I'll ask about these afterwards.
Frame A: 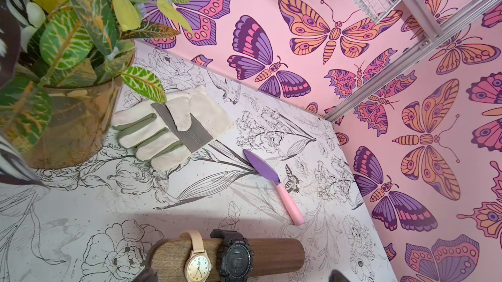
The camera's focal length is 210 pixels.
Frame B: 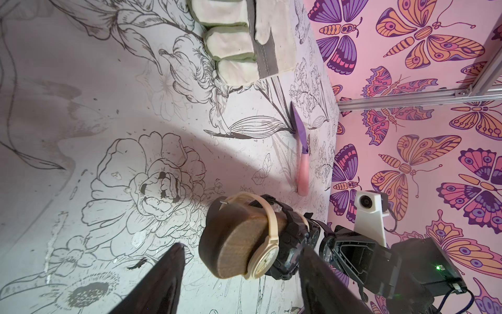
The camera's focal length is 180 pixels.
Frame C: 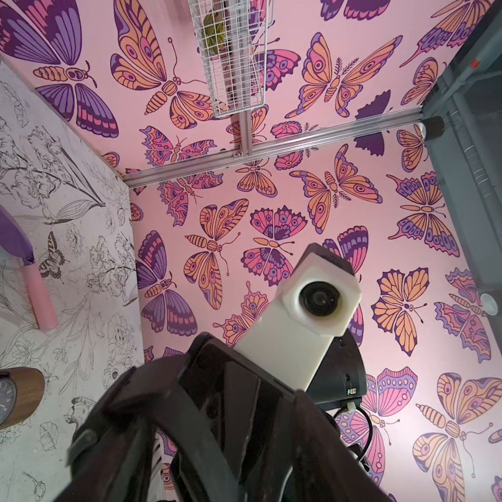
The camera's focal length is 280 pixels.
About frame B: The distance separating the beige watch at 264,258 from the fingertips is 58 mm.
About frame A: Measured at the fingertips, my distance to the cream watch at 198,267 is 184 mm.
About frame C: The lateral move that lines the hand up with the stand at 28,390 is 205 mm to the left.
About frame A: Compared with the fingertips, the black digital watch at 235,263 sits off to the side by 11 mm to the left.
